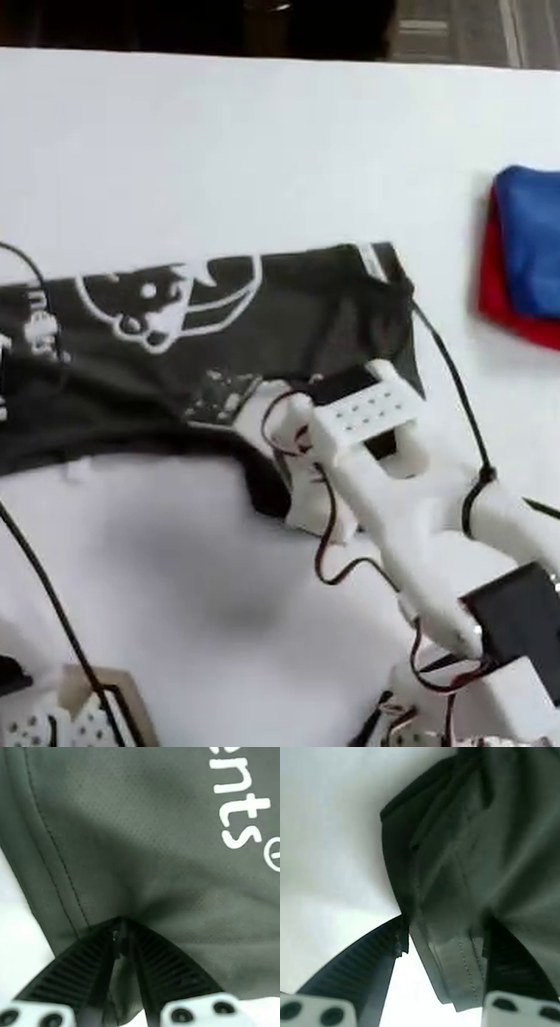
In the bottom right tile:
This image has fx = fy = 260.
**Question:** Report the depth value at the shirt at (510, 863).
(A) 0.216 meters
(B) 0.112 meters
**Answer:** (B) 0.112 meters

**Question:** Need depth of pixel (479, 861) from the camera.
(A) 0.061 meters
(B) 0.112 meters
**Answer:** (B) 0.112 meters

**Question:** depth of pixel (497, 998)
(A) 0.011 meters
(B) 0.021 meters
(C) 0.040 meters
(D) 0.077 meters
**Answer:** (D) 0.077 meters

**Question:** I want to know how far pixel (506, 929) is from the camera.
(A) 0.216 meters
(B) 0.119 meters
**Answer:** (B) 0.119 meters

